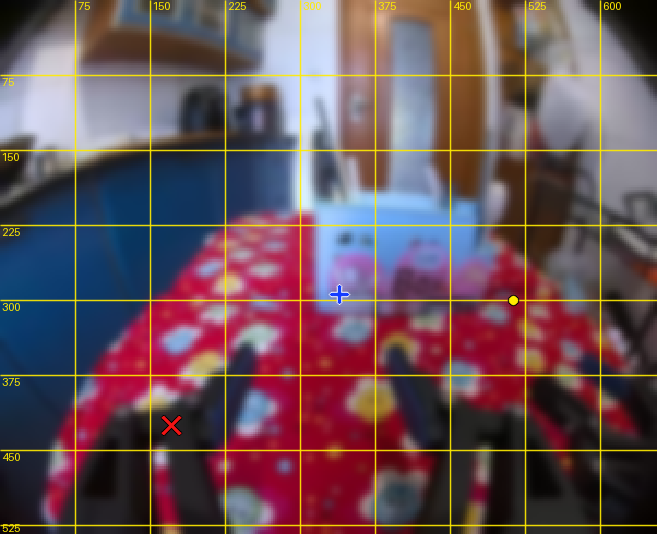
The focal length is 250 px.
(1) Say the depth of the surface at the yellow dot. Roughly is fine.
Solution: 269 millimetres
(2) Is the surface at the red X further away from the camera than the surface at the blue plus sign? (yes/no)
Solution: No
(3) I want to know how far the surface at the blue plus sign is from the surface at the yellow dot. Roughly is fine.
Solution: 240 millimetres
